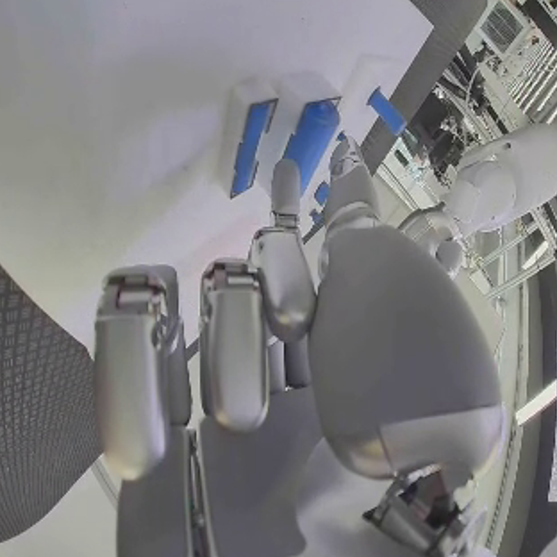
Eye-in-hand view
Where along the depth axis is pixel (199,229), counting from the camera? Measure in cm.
Around 16.1 cm
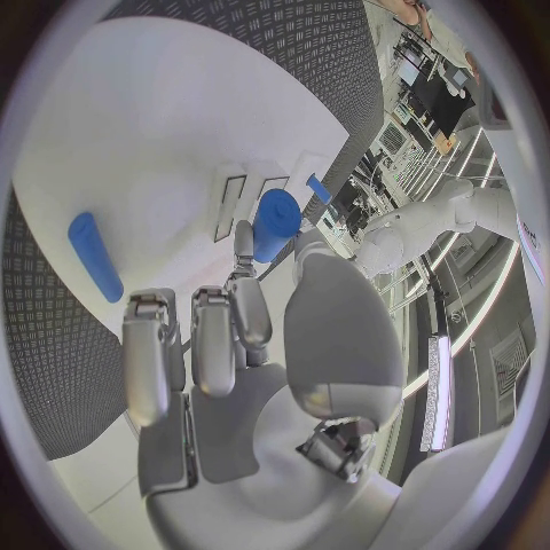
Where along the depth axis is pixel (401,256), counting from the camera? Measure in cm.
Around 28.7 cm
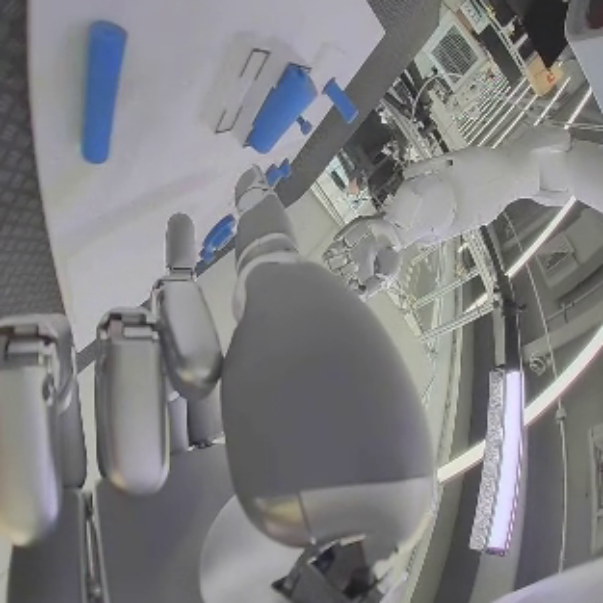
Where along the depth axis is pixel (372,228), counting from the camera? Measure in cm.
Around 44.1 cm
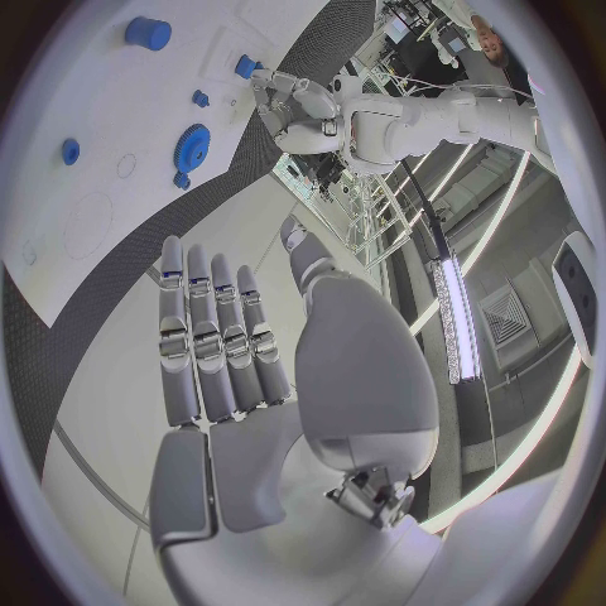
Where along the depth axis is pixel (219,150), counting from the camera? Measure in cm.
Around 25.7 cm
